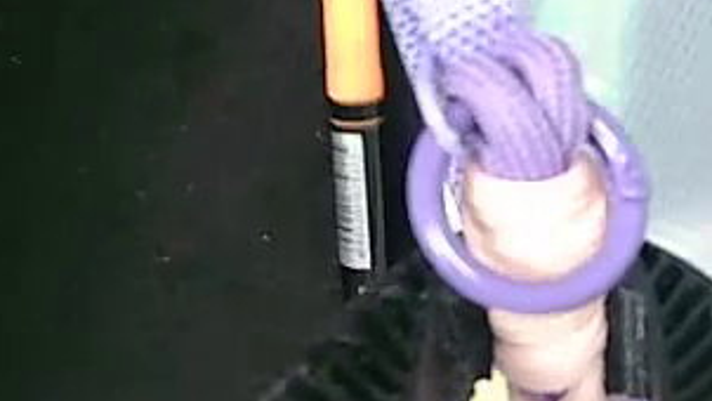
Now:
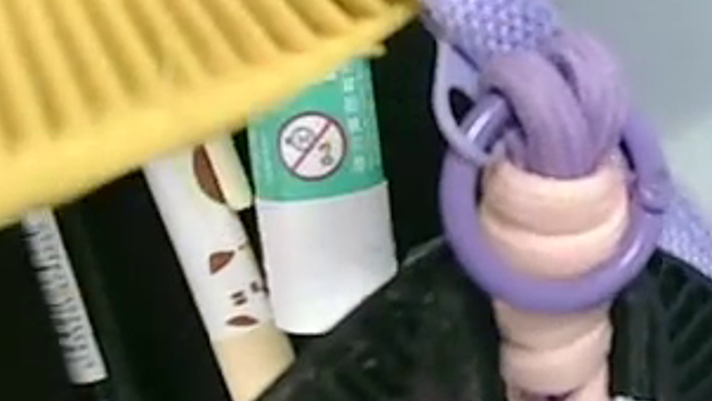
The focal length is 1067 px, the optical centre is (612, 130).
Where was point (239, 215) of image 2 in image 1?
hidden
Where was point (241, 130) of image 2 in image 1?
hidden
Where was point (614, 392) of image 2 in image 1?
moved
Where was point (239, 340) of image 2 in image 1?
hidden
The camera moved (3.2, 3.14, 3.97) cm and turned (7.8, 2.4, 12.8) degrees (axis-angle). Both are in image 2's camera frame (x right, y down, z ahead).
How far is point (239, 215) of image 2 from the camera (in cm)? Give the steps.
Same point in image 1: hidden, so can't triangulate
Depth by eye ~ 17.1 cm
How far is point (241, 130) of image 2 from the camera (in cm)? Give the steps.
Same point in image 1: hidden, so can't triangulate
Depth by eye ~ 17.0 cm
